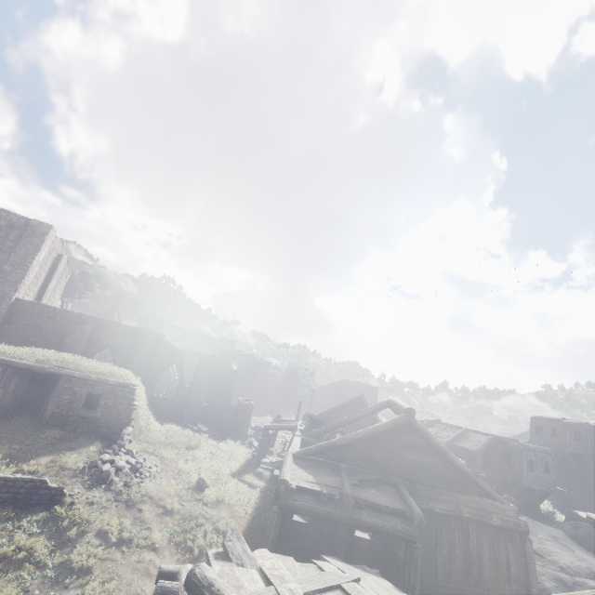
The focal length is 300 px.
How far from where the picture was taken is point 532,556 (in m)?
10.8

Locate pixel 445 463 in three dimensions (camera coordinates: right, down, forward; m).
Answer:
(5.99, 6.71, 12.02)

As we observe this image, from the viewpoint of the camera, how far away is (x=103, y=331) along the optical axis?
2391 centimetres

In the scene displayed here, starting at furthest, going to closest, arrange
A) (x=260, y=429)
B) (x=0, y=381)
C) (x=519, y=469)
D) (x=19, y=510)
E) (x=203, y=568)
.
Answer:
(x=260, y=429) > (x=519, y=469) > (x=0, y=381) > (x=19, y=510) > (x=203, y=568)

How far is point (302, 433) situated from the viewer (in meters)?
18.3

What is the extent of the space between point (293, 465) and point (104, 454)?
8813 millimetres

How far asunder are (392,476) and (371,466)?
2.99ft

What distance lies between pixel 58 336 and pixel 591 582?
115 ft

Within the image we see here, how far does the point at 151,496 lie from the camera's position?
12.4 metres

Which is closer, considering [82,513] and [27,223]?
[82,513]

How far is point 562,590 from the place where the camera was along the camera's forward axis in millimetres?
13656

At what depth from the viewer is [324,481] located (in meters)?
10.7

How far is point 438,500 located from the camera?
11617mm

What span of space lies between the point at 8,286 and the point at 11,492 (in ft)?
57.2

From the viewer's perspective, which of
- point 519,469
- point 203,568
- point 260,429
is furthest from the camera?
point 260,429

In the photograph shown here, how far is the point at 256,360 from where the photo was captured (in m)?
51.2

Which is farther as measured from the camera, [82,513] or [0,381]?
[0,381]

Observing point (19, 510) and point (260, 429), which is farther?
point (260, 429)

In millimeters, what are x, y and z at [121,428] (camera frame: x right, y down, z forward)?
(-9614, 7128, 16234)

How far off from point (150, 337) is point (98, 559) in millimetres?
17790

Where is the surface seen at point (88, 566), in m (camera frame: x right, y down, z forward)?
(-6.14, 7.92, 8.76)

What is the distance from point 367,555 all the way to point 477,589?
3931 mm

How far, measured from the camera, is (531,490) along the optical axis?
92.9 feet
